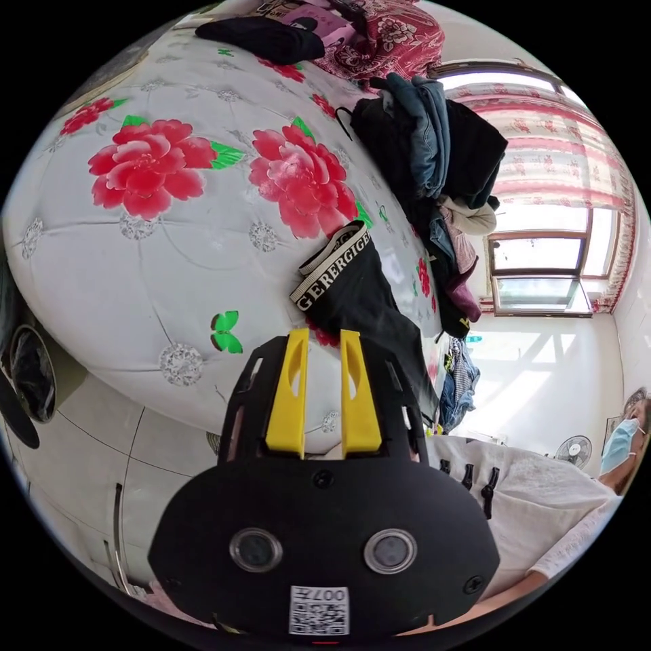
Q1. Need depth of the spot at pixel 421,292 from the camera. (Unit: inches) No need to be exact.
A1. Roughly 31 in from the viewpoint.

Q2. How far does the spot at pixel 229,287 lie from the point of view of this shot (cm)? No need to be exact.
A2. It's about 20 cm away.

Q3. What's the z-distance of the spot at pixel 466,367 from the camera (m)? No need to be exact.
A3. 1.58 m or so.

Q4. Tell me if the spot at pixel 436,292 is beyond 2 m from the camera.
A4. No.

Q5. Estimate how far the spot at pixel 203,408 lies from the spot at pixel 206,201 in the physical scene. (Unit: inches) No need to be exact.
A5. Approximately 10 in.

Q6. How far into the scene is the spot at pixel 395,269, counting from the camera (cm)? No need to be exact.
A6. I'd estimate 57 cm.

